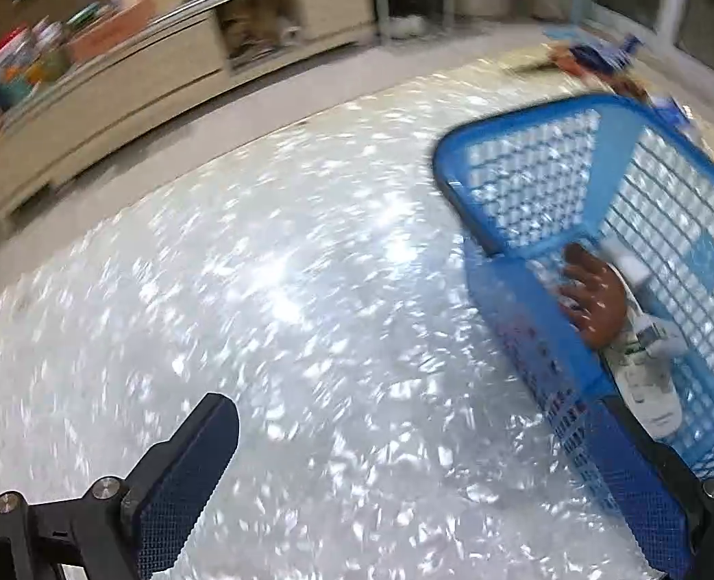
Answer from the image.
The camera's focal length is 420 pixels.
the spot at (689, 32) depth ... 109.9 centimetres
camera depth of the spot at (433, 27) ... 157.1 centimetres
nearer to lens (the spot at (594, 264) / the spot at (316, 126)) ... The spot at (594, 264)
